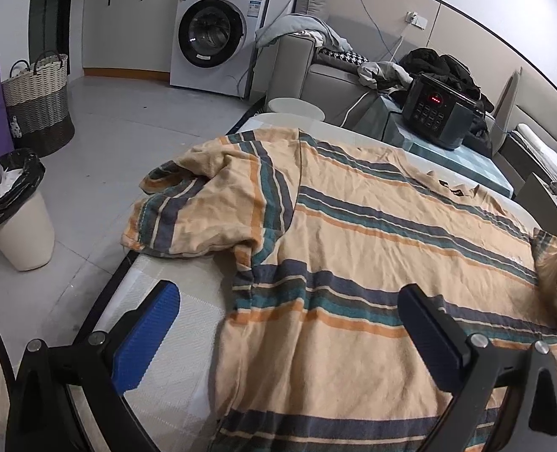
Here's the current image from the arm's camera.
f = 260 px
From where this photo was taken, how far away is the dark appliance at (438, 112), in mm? About 795 mm
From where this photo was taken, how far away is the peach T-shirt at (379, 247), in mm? About 260 mm
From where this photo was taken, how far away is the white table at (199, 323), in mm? About 173 mm
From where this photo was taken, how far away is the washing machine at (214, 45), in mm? About 1572 mm
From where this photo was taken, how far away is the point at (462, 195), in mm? About 397 mm
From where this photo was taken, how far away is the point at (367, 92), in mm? About 1336 mm
